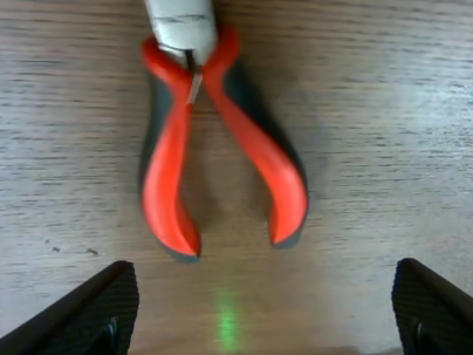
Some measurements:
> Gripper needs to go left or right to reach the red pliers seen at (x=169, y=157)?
Left
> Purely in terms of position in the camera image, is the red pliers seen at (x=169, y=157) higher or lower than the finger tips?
Higher
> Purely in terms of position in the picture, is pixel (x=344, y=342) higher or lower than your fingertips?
Lower
